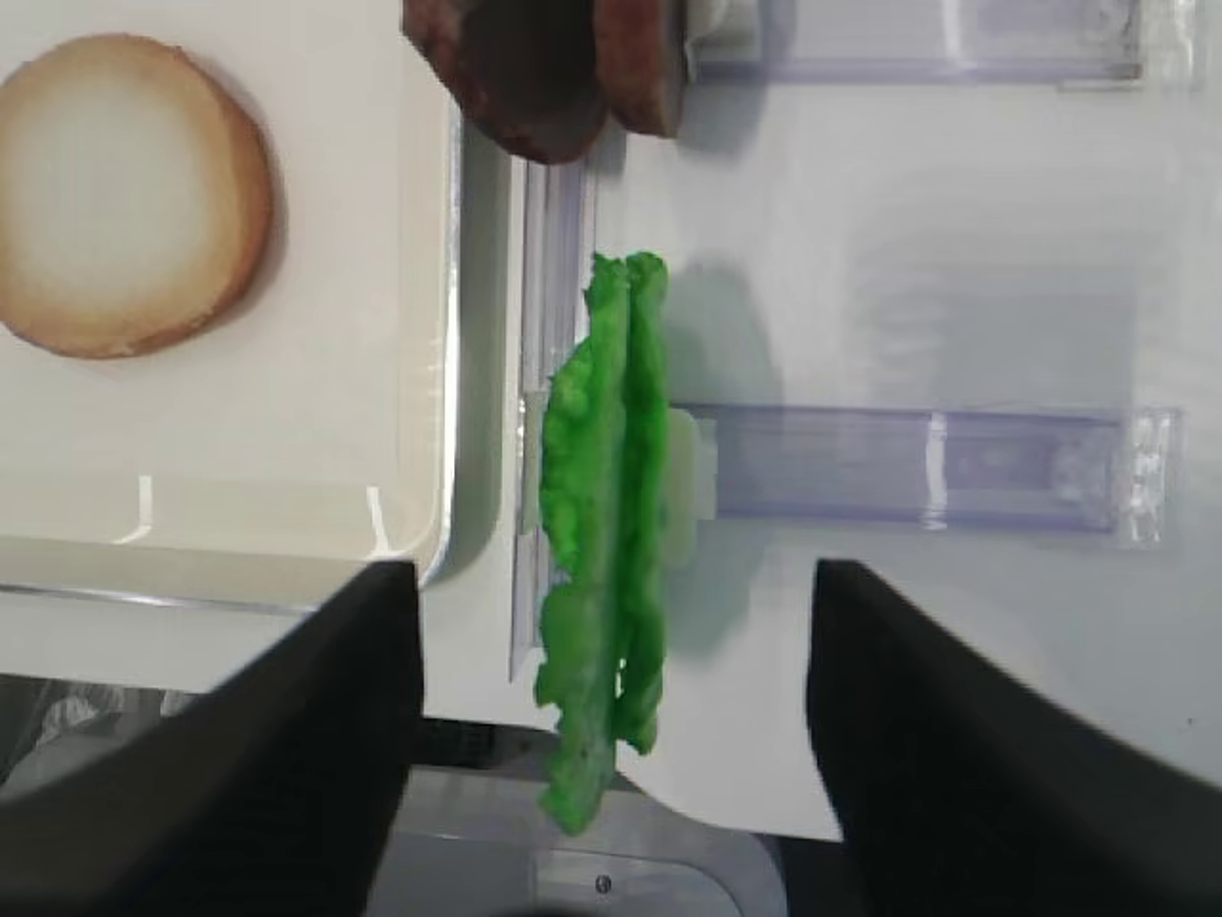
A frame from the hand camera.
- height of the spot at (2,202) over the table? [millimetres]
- 22 mm
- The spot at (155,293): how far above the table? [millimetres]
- 18 mm
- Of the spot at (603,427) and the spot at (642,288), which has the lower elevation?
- the spot at (642,288)
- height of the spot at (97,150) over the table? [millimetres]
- 21 mm
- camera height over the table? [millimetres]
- 279 mm
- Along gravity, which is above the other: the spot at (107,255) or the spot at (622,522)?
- the spot at (622,522)
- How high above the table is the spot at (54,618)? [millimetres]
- 0 mm
